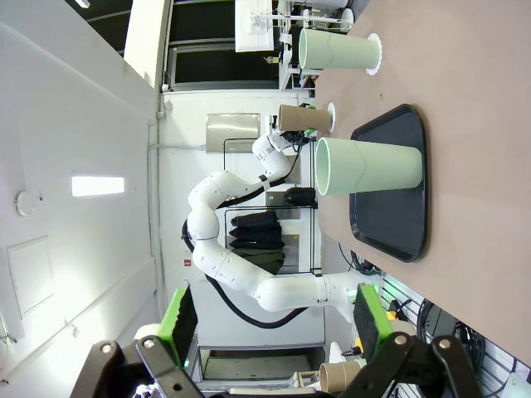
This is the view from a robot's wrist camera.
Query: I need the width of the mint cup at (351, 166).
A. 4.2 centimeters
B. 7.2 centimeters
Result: B. 7.2 centimeters
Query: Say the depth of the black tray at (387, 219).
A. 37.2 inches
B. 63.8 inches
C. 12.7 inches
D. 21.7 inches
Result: D. 21.7 inches
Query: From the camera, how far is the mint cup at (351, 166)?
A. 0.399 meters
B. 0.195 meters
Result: A. 0.399 meters
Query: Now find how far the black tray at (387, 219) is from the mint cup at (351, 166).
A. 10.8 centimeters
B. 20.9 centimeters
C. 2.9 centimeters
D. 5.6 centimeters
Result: B. 20.9 centimeters
